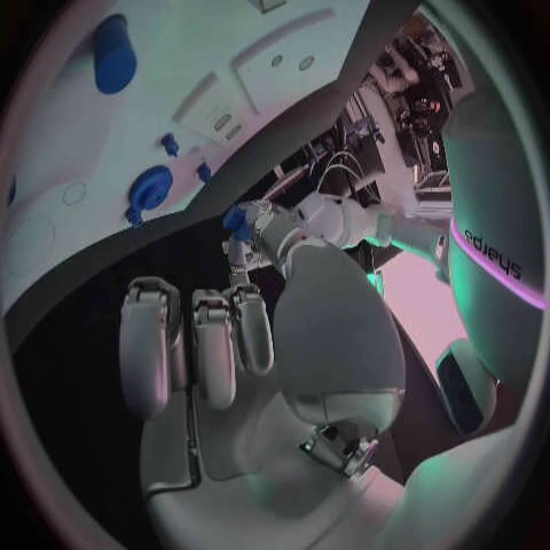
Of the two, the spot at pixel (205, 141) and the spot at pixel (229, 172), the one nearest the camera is the spot at pixel (205, 141).
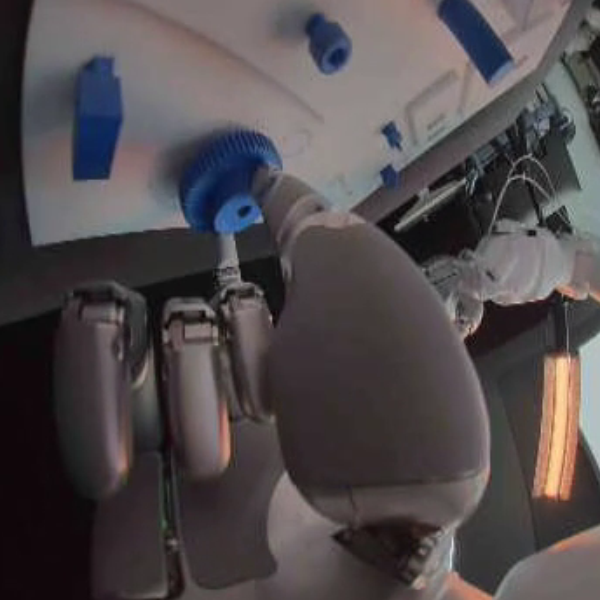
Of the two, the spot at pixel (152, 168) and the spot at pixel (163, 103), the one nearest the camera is the spot at pixel (163, 103).
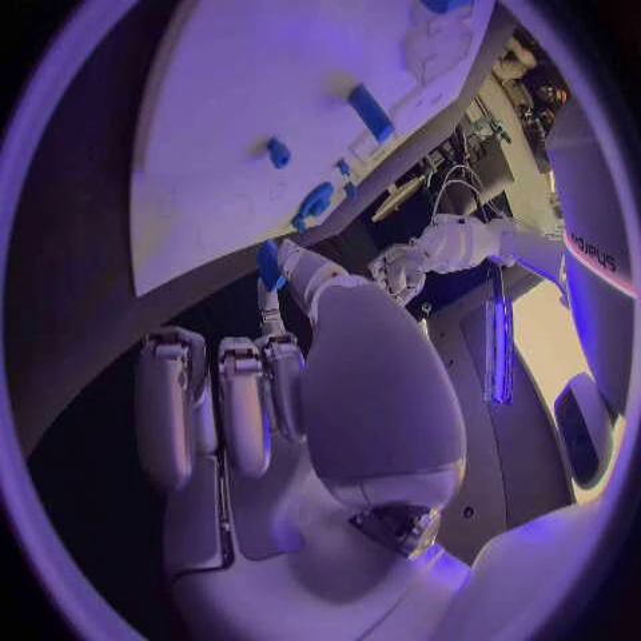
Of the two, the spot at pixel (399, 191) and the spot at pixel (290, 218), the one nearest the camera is the spot at pixel (290, 218).
